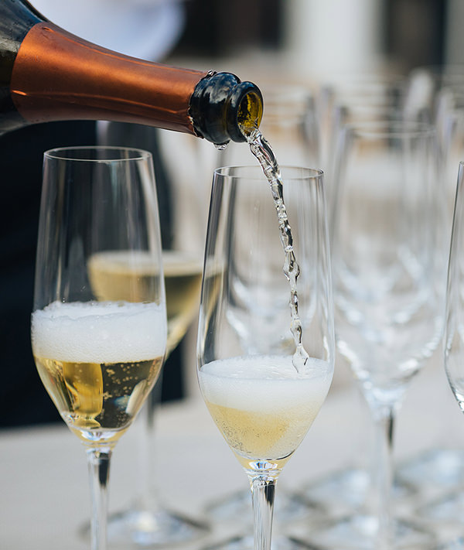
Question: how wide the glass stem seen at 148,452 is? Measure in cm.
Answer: 0.9 cm.

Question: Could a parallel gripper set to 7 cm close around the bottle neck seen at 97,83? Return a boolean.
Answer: True

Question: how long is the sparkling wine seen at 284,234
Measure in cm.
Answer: 11.1 cm.

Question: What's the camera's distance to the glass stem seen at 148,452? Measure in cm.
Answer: 85.5 cm.

